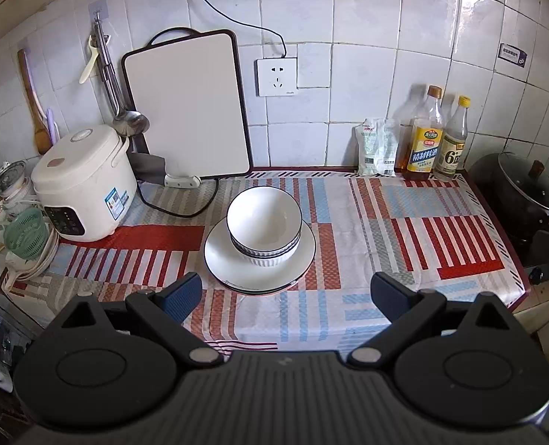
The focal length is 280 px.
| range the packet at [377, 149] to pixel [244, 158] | 33.8 cm. |
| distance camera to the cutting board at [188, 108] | 58.4 cm. |
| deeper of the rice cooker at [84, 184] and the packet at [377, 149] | The packet. |
